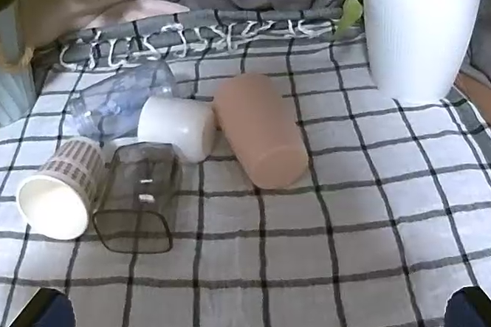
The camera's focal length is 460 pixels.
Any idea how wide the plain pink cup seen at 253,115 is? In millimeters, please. Around 68 millimeters, I'd say.
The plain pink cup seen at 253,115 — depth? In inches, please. Somewhere near 17.6 inches.
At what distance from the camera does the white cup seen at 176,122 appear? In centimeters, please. 45.1 centimeters.
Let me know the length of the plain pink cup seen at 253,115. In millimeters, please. About 127 millimeters, I think.
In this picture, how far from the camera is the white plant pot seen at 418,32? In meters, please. Depth: 0.464 meters.
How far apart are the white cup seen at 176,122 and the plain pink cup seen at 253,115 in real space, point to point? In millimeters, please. About 78 millimeters, straight-line.
